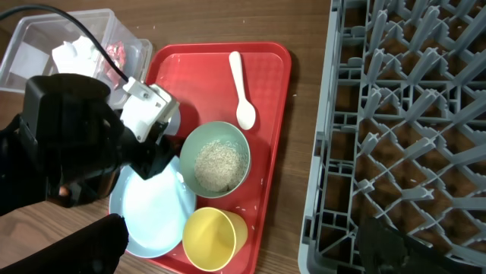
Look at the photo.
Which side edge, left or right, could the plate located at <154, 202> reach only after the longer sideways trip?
Right.
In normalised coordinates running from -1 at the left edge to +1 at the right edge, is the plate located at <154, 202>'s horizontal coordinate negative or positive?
Negative.
